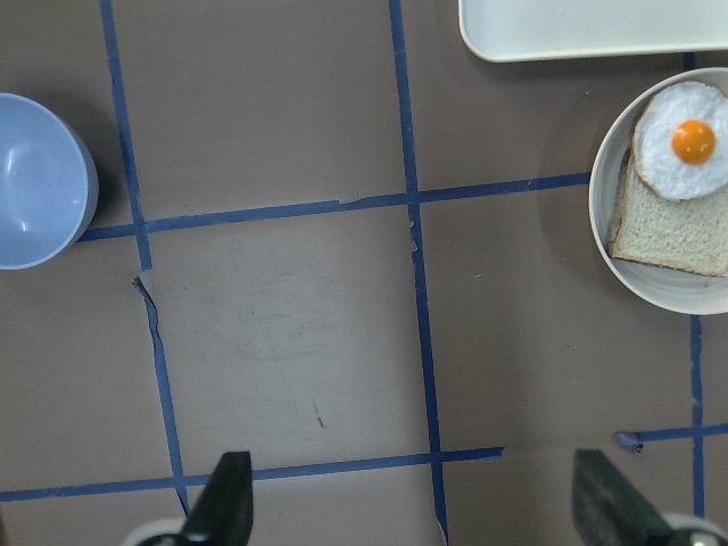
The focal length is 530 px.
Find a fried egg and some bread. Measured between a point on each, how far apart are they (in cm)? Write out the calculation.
Fried egg: pixel (680, 131), depth ≈ 41.7 cm
Bread: pixel (658, 232), depth ≈ 43.5 cm
Difference across the image ≈ 7.9 cm
Depth difference = 43.5 - 41.7 = 1.8 cm
Total distance = √(difference across the image² + depth difference²) = √(7.9² + 1.8²) = 8.1 cm
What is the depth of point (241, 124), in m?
0.450
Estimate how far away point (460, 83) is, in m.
0.444
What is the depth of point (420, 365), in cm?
47.5
